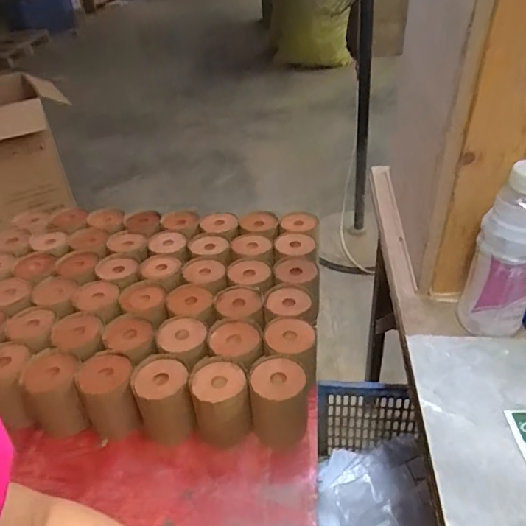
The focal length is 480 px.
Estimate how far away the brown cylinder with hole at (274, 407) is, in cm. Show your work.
Edges: (276, 356), (281, 448)
Actual span ≈ 13.9 cm
Span in pixels = √((281 − 276)² + (448 − 356)²) = 92 px
Depth = focal length × actual span / span in pixels = 480 × 13.9 / 92 = 72.5 cm
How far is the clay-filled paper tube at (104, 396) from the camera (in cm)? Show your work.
Edges: (101, 352), (114, 439)
Actual span ≈ 13.5 cm
Span in pixels = √((114 − 101)² + (439 − 352)²) = 88 px
Depth = focal length × actual span / span in pixels = 480 × 13.5 / 88 = 73.6 cm
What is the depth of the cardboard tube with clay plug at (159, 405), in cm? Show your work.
Edges: (156, 354), (168, 444)
Actual span ≈ 13.8 cm
Span in pixels = √((168 − 156)² + (444 − 354)²) = 91 px
Depth = focal length × actual span / span in pixels = 480 × 13.8 / 91 = 72.8 cm
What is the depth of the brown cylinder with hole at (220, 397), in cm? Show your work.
Edges: (212, 357), (230, 446)
Actual span ≈ 13.6 cm
Span in pixels = √((230 − 212)² + (446 − 357)²) = 91 px
Depth = focal length × actual span / span in pixels = 480 × 13.6 / 91 = 71.7 cm
